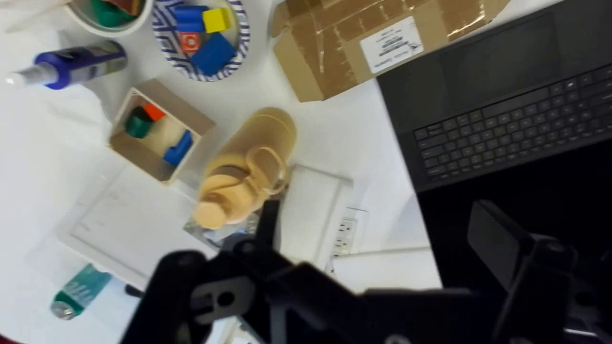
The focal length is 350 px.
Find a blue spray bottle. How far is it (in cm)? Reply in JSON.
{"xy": [64, 67], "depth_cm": 47.8}
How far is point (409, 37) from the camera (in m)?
0.479
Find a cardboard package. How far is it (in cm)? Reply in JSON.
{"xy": [349, 38], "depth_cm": 48.9}
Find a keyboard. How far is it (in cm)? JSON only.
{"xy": [557, 115], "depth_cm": 52.9}
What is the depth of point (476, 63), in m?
0.514
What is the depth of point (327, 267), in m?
0.736
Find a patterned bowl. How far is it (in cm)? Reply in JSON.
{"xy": [164, 19], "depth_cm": 53.4}
